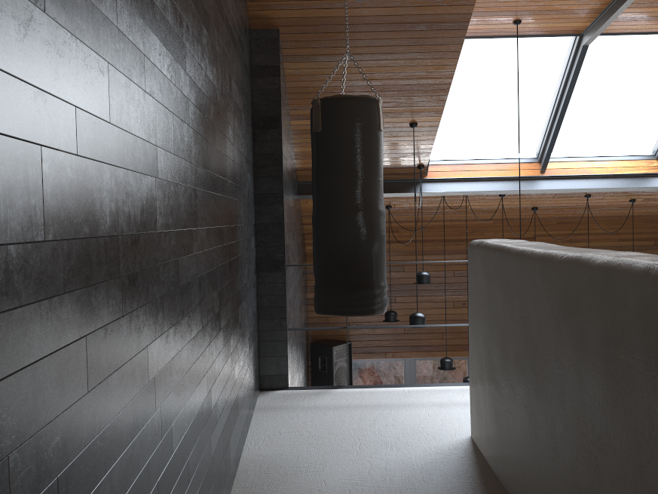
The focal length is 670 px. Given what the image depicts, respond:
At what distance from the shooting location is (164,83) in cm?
183

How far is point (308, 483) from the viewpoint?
3153 mm

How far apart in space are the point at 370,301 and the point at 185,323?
1894mm

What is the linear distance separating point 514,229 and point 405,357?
238 cm

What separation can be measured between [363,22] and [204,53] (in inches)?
97.4

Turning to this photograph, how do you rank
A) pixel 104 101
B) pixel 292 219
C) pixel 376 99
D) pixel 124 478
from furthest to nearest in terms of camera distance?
pixel 292 219, pixel 376 99, pixel 124 478, pixel 104 101

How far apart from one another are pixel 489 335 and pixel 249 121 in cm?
229

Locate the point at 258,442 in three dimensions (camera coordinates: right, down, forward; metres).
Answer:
(-0.39, 1.09, 3.76)

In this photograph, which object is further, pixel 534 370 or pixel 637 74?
pixel 637 74

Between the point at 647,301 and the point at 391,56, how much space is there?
12.9ft

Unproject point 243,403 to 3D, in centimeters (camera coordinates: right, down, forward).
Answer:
(-48, 87, 374)

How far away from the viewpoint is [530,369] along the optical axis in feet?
8.51

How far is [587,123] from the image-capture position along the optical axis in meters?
7.07

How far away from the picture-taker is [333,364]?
8880 millimetres

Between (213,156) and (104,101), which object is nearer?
(104,101)

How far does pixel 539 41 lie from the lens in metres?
6.26

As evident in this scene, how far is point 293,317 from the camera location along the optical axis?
19.1 feet

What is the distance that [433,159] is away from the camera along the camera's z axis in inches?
291

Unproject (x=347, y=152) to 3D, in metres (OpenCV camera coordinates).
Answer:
(0.10, -0.53, 3.77)

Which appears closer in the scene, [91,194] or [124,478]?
[91,194]

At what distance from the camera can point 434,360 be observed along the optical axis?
1009 cm

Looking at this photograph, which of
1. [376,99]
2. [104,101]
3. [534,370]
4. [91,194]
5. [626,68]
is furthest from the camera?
[626,68]

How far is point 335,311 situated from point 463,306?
19.9 ft
